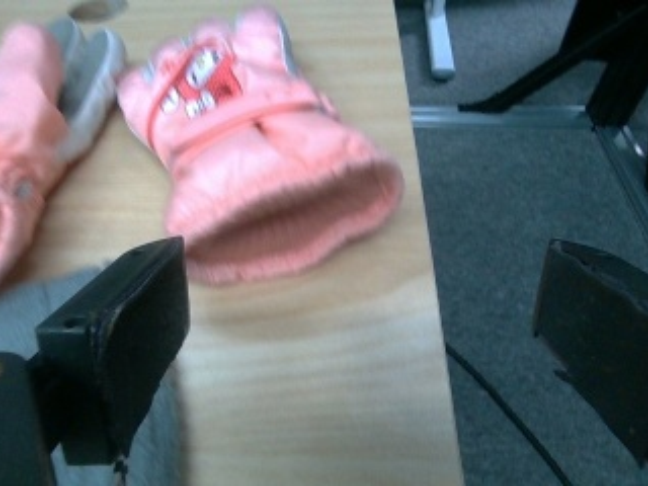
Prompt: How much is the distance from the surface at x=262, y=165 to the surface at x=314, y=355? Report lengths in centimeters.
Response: 7.5

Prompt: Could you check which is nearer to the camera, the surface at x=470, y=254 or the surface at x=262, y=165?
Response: surface at x=262, y=165

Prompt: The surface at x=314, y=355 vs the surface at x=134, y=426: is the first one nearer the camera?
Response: No.

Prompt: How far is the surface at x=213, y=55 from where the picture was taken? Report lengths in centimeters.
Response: 21.3

